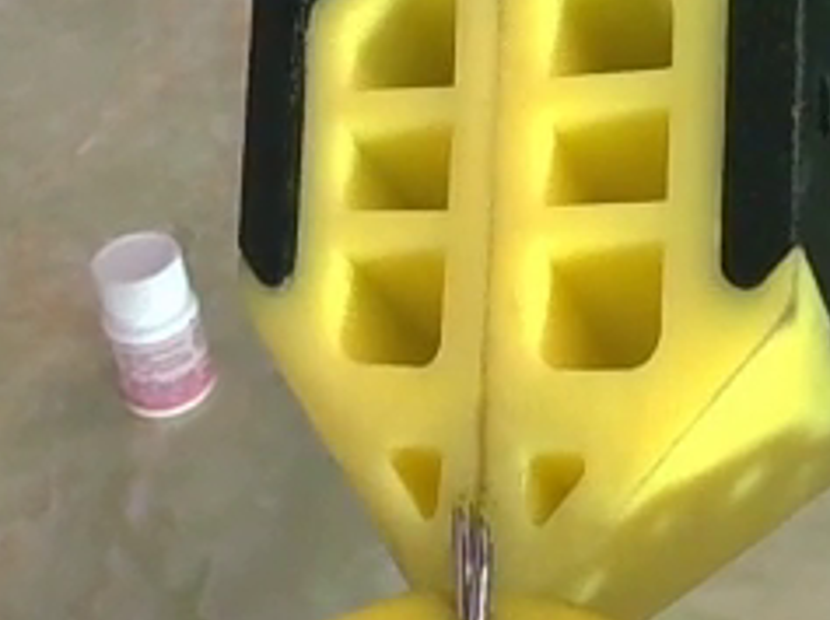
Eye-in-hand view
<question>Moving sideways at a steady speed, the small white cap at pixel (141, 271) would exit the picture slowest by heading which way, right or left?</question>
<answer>right</answer>
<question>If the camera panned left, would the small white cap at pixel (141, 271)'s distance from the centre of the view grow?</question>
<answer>no</answer>
